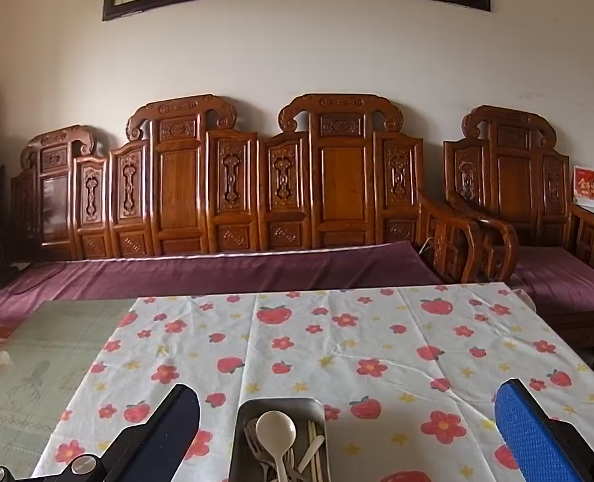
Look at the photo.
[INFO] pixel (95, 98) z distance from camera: 5ft
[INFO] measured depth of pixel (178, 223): 5ft
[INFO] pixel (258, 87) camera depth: 5ft
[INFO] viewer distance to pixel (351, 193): 5ft
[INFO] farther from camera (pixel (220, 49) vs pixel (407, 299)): Pixel (220, 49)
